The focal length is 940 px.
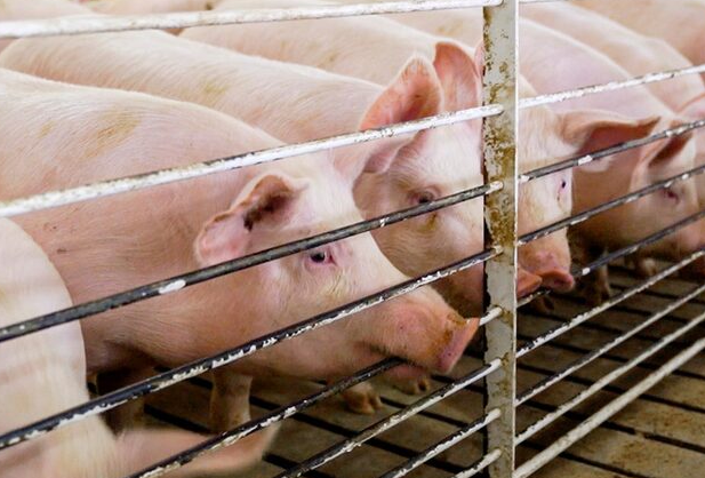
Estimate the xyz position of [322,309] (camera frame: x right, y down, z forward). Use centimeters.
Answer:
(-6, 15, 202)

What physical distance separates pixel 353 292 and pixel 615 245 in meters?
1.68

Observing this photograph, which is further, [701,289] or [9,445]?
[701,289]

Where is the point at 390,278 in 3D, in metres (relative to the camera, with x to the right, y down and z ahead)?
(0.08, 0.09, 2.07)

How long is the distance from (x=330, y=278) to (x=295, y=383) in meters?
1.02

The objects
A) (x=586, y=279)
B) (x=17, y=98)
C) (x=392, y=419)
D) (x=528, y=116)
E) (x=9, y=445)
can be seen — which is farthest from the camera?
(x=586, y=279)

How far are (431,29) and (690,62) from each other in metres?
1.53

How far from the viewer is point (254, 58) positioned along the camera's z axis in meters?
2.91

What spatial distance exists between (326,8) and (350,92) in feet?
3.43

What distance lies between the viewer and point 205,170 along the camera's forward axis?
1.37m

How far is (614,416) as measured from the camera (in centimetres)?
266

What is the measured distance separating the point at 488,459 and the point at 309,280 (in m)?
0.59

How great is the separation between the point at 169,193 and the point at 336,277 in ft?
1.34

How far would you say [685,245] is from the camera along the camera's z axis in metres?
3.26

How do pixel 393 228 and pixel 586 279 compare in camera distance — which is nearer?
pixel 393 228

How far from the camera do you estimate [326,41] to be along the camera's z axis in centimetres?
333

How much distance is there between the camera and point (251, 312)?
2046 mm

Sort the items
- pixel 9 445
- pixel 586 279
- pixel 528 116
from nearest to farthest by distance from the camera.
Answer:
pixel 9 445
pixel 528 116
pixel 586 279

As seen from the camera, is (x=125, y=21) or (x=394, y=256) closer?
(x=125, y=21)

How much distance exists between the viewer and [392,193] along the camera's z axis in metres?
2.58

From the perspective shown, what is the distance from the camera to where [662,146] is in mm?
2977

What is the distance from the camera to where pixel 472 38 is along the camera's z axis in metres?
3.50

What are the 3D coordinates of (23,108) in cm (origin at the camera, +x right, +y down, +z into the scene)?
(-79, -31, 228)
